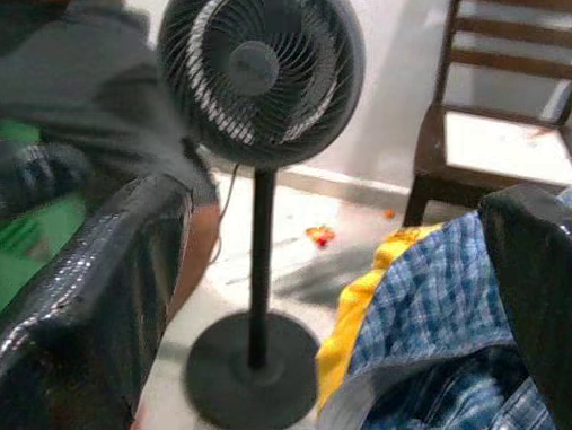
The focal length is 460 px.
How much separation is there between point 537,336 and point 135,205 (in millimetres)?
75

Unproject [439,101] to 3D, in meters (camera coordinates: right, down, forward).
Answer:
(0.399, -0.297, 1.177)

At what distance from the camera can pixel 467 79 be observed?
1.215m

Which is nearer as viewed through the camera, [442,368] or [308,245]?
[442,368]

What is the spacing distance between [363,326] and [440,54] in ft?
3.231

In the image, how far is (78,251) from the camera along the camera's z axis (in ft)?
0.224

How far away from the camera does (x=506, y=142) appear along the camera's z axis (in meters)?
1.037

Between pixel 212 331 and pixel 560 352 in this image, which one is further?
pixel 212 331

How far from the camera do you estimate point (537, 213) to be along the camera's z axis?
8.1cm

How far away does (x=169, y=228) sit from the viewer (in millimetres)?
89

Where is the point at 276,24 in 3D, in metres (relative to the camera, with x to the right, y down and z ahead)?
(-0.011, -0.226, 0.536)

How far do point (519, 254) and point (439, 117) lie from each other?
3.635ft

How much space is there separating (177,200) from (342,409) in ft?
0.822

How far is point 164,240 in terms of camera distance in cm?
8.6

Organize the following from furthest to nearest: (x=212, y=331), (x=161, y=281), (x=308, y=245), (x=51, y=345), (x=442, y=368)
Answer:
(x=308, y=245) → (x=212, y=331) → (x=442, y=368) → (x=161, y=281) → (x=51, y=345)

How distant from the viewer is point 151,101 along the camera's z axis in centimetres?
63.2

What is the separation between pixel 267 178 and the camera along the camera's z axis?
0.756 metres

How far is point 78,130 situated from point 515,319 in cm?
63.1

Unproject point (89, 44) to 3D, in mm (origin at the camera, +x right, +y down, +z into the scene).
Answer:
(-278, -241, 649)

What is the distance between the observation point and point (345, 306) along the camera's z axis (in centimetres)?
41.9

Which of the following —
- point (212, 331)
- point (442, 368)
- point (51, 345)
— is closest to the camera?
point (51, 345)

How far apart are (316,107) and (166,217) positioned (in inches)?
19.86

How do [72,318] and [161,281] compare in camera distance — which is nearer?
[72,318]
